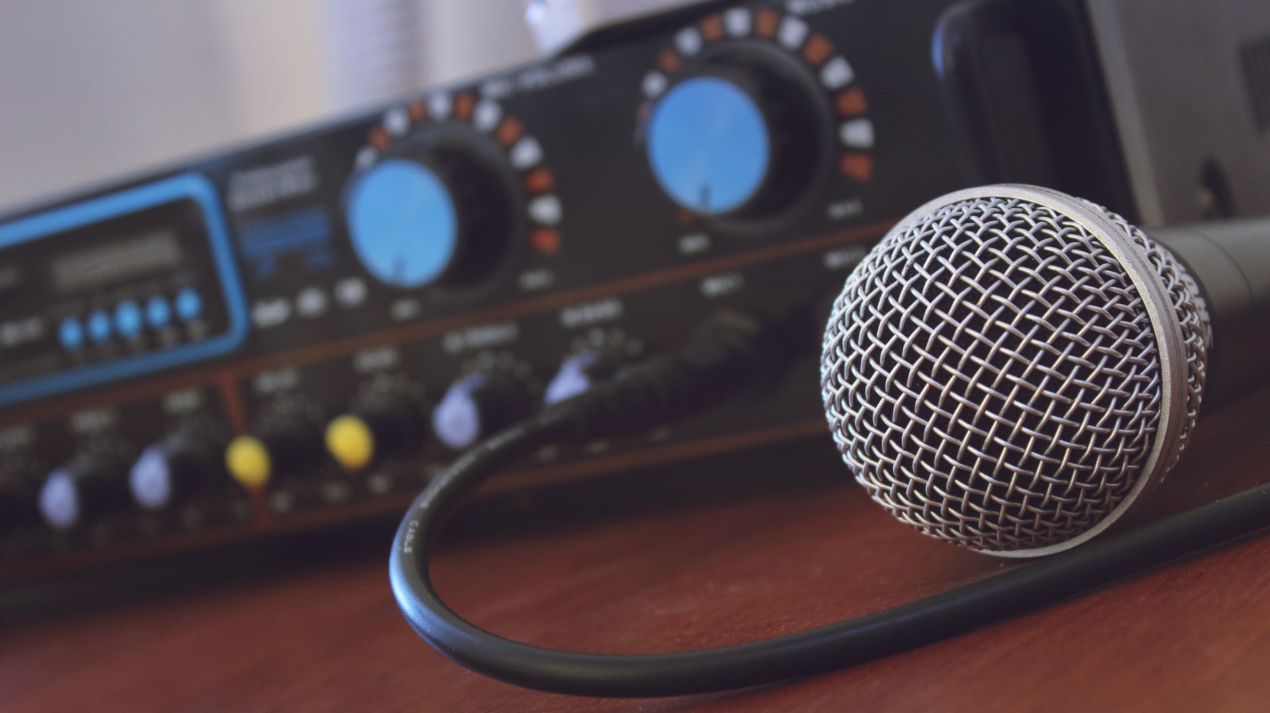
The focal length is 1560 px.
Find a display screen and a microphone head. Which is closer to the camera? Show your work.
Display screen: at (115, 260), depth ≈ 36.6 cm
Microphone head: at (1015, 368), depth ≈ 21.0 cm
Compare the depths: 21.0 < 36.6
Closer to the camera: microphone head
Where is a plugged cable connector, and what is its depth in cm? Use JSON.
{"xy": [678, 378], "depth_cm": 29.6}
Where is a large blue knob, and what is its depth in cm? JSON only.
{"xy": [709, 145], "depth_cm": 30.3}
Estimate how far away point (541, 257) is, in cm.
32.9
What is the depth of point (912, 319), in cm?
21.4
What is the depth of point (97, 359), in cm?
37.3
